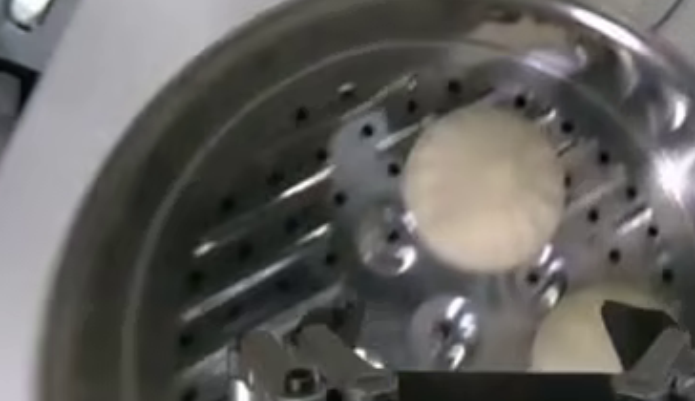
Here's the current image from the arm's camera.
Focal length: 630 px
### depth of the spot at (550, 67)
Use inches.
Around 12.1 in

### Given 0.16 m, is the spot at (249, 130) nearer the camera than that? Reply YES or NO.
NO

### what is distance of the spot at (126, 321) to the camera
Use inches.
Around 11.2 in

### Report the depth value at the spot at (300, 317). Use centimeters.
Around 30.1 cm

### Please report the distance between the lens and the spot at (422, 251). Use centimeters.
Around 30.4 cm

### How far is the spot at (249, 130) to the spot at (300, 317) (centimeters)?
Around 9.2 cm

